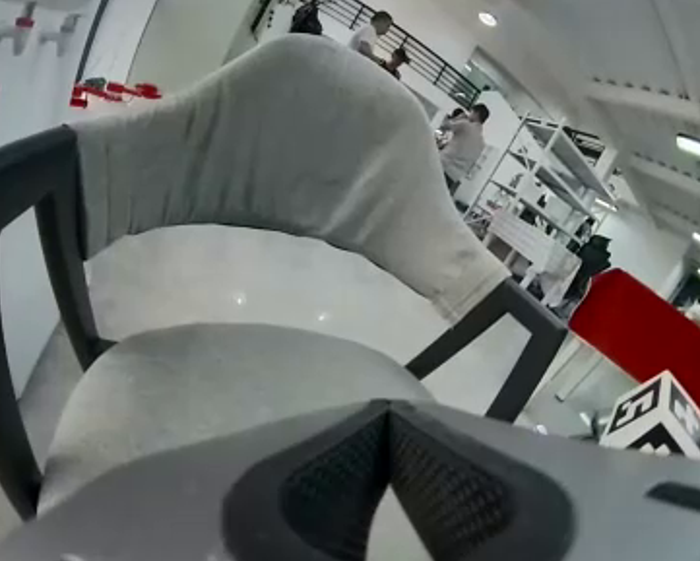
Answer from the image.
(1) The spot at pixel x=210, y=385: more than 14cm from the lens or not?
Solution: yes
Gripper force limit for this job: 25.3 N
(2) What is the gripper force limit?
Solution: 25.3 N
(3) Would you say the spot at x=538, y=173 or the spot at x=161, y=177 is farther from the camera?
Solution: the spot at x=538, y=173
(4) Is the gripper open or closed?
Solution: Closed at the tips
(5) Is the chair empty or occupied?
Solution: The chair is empty.
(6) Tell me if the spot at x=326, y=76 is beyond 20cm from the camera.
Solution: yes
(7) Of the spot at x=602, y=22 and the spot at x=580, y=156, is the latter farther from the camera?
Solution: yes
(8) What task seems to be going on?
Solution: Unclear; the gripper is empty, facing a chair
